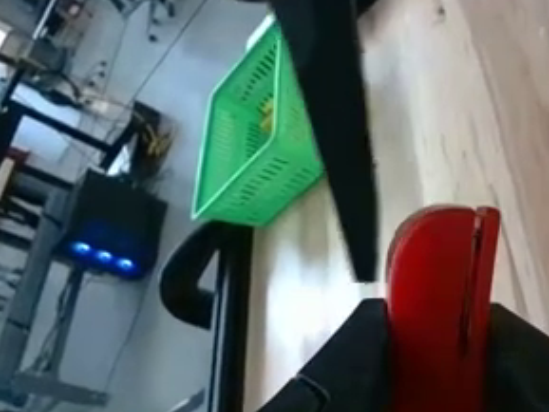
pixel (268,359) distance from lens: 42.0 cm.
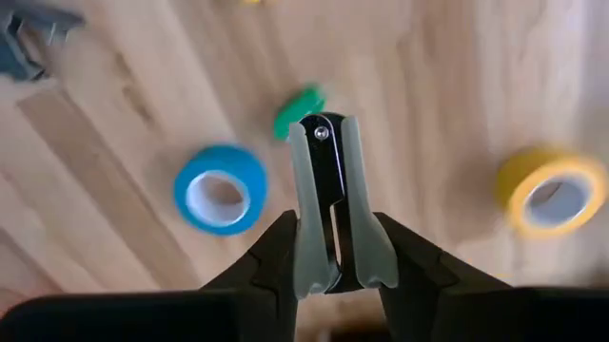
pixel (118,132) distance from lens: 21.4 cm.
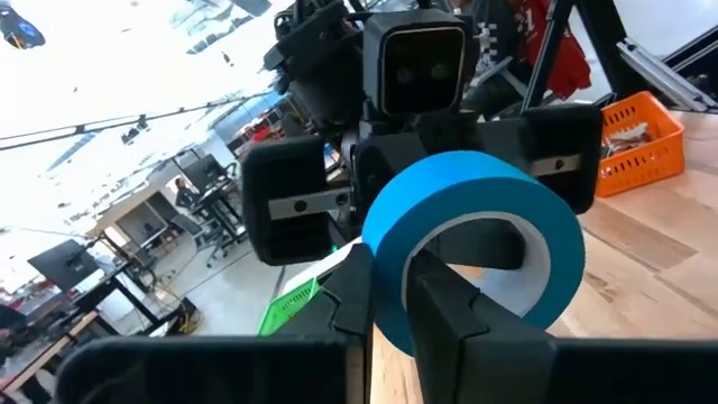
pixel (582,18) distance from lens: 64.8 cm.
